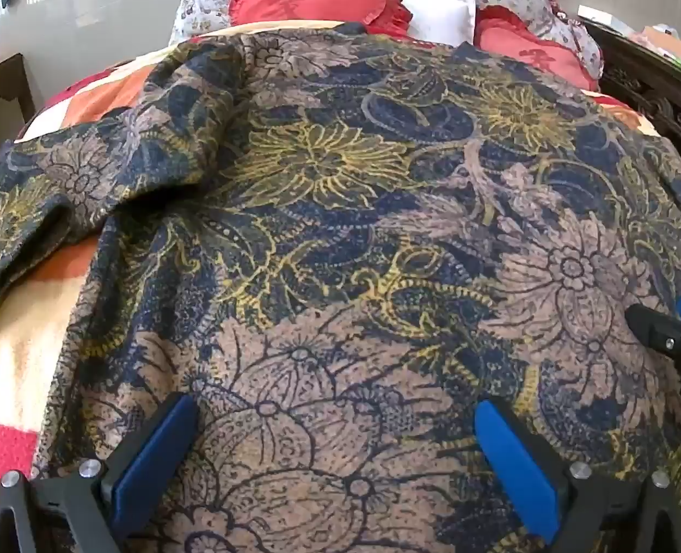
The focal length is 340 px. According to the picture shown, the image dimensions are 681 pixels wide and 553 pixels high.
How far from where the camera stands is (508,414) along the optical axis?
8.7 centimetres

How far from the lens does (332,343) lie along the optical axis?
11.8cm

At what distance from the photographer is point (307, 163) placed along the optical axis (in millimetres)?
186

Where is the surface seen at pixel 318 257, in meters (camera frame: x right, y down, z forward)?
(-0.010, -0.008, 0.144)

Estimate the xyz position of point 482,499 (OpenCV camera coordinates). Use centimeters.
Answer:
(4.6, 7.0, 8.1)

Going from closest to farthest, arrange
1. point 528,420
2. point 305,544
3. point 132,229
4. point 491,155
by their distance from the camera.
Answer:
point 305,544 < point 528,420 < point 132,229 < point 491,155

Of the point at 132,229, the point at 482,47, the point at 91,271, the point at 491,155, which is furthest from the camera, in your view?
the point at 482,47

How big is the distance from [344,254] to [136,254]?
10.0 cm

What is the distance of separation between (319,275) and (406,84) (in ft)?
0.620

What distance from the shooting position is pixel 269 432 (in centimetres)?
9.7

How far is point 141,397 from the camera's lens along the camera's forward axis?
9.5 centimetres

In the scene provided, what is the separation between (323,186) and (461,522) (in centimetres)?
16.4

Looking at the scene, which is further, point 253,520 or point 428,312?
point 428,312

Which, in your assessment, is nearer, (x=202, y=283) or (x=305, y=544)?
(x=305, y=544)

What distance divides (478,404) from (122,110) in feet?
1.094

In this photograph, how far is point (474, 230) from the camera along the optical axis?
158 millimetres

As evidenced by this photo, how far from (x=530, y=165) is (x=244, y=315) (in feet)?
0.671

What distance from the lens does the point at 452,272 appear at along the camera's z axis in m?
0.139

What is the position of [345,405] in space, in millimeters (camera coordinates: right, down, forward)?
(2, 42, 104)

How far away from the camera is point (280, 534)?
0.076 metres

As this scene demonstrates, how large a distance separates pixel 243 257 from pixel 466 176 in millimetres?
137

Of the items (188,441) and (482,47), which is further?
(482,47)

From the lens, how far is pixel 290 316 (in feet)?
0.410
